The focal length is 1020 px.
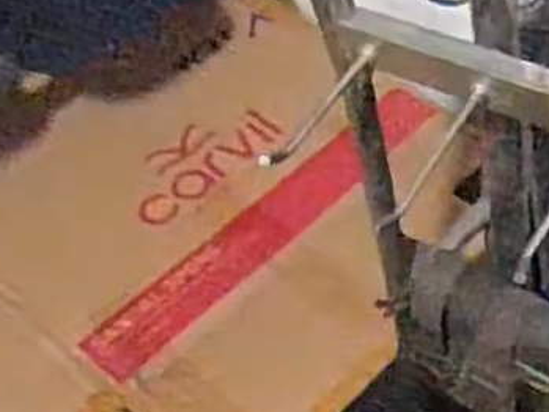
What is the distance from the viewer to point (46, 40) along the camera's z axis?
1225 mm

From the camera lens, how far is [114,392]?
1015 mm

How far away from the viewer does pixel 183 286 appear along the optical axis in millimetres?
1101

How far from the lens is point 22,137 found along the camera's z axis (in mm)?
1263

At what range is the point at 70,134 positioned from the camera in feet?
4.24

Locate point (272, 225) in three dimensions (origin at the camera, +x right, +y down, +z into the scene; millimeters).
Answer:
(2, 22, 1151)

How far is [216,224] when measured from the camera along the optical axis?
1177mm

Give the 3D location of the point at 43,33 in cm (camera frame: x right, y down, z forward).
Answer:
(-24.9, -19.3, 121.9)

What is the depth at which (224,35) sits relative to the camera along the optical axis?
131.8 centimetres

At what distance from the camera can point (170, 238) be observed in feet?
3.83

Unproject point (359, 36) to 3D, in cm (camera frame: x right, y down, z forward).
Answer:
(4.7, -9.2, 55.9)

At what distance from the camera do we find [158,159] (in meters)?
1.20
